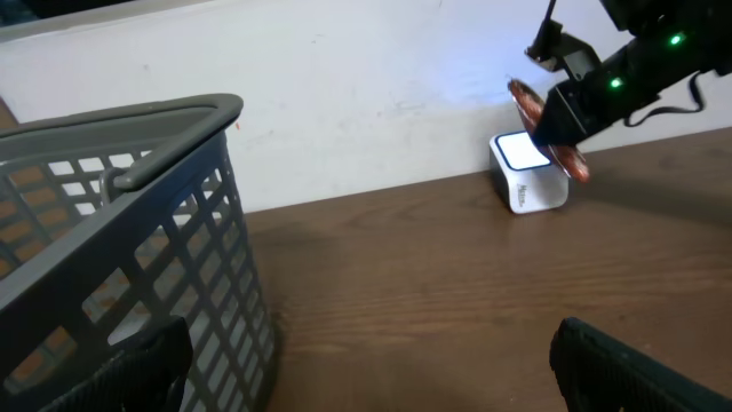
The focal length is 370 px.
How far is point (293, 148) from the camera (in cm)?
65.7
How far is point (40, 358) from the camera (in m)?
0.15
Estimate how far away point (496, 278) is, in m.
0.46
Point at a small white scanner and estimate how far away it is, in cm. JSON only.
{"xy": [530, 181], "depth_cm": 53.2}
